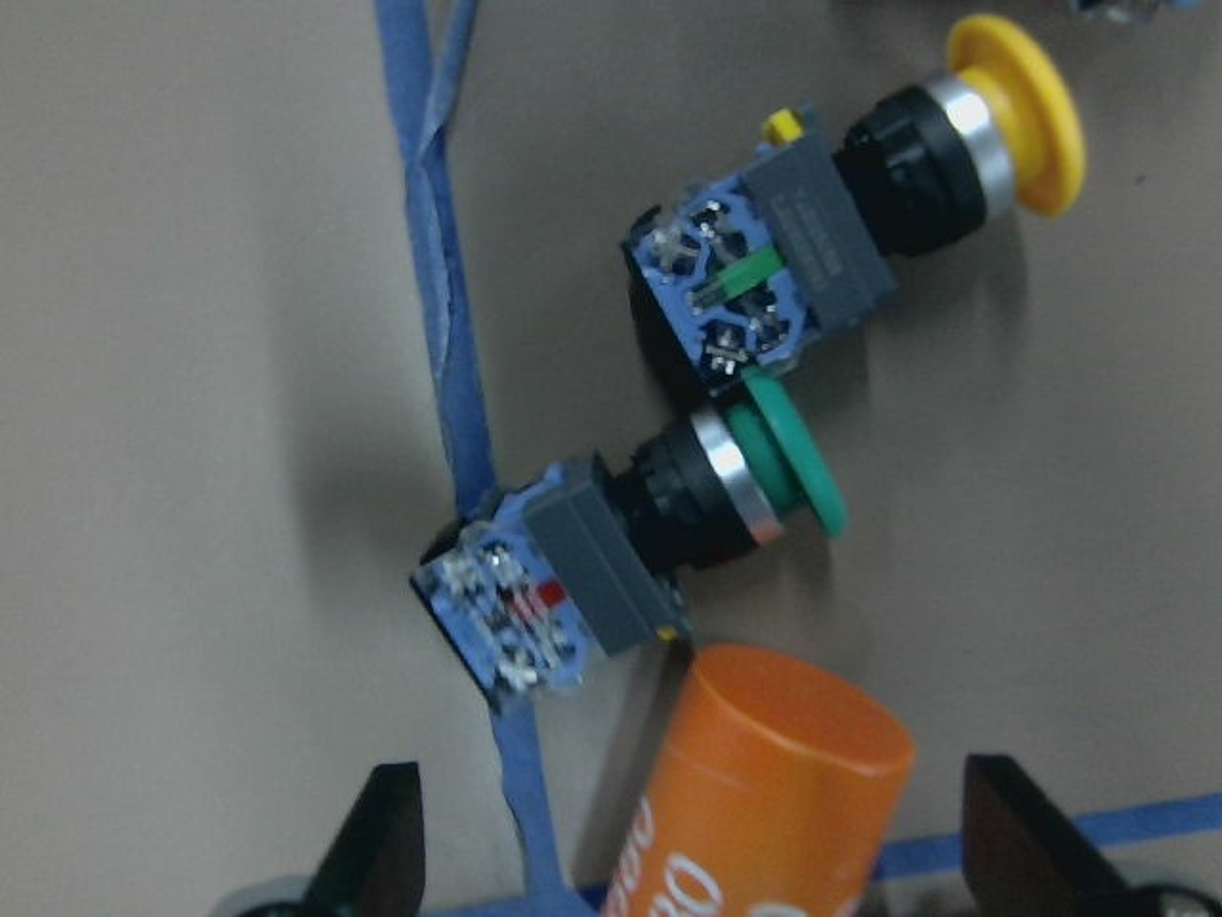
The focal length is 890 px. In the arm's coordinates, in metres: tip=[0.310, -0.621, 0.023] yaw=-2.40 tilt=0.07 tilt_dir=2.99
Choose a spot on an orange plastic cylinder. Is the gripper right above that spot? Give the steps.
Orange plastic cylinder: at (762, 782)
Spot straight below the gripper: (680, 759)
Offset right in the picture ≈ 0.013 m
Offset up in the picture ≈ 0.000 m
Picture right, in the arm's axes = (cos(yaw), sin(yaw)) = (cos(-2.40), sin(-2.40)) = (-0.737, -0.675)
Picture up, in the arm's axes = (-sin(yaw), cos(yaw)) = (0.675, -0.737)
Move = offset right × picture right + offset up × picture up = 0.013 × (-0.737, -0.675) + 0.000 × (0.675, -0.737) = (-0.010, -0.009) m
Target = tip + move = (0.310, -0.621) + (-0.010, -0.009) = (0.300, -0.630) m
Distance to move = √((-0.010)² + (-0.009)²) = 0.013 m
Lined up (within 0.02 m)? 0.013 < 0.02, so yes
